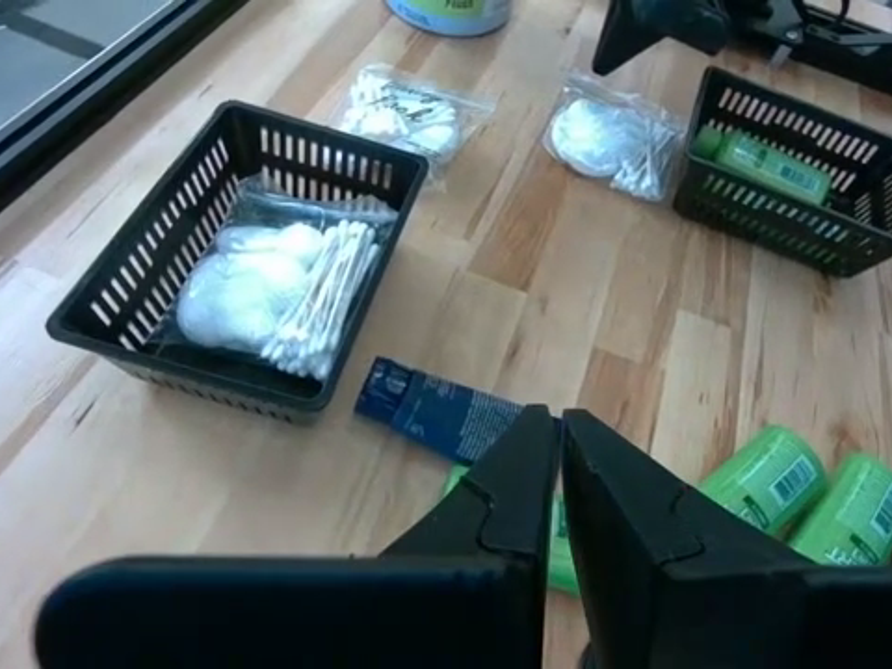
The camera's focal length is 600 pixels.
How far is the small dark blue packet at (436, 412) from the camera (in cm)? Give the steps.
Real size ≈ 3.1 cm
Edges: (425, 445), (447, 381)
Apparent size = √((447 − 425)² + (445 − 381)²) = 68 px
Distance from the camera = focal length × real size ÷ apparent size = 600 × 3.1 ÷ 68 = 27.4 cm
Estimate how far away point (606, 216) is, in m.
0.402
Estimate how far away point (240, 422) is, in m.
0.280
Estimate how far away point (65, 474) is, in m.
0.253
